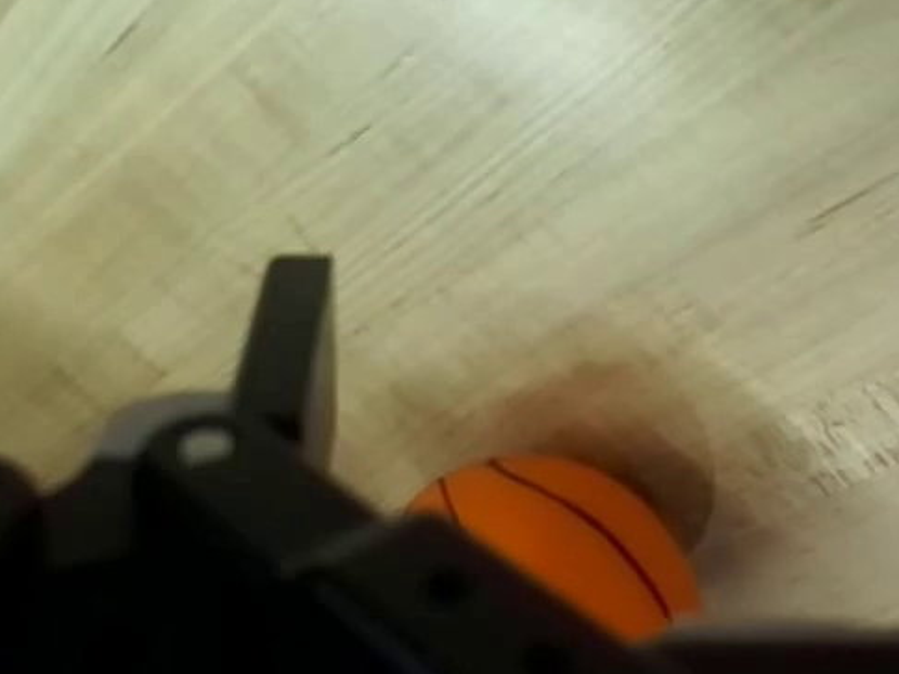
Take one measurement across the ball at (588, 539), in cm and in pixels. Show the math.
Physical size ≈ 6.7 cm
Endpoints: (466, 466), (698, 605)
Size in the image = √((698 - 466)² + (605 - 466)²) = 270 px
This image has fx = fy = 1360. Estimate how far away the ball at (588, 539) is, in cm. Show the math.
Distance = focal length × physical size / size in the image = 1360 × 6.7 / 270 = 33.7 cm
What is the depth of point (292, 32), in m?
0.338
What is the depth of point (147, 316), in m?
0.407
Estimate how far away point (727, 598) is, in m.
0.385
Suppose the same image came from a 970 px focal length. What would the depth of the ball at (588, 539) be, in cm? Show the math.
Distance = focal length × physical size / size in the image = 970 × 6.7 / 270 = 24.1 cm
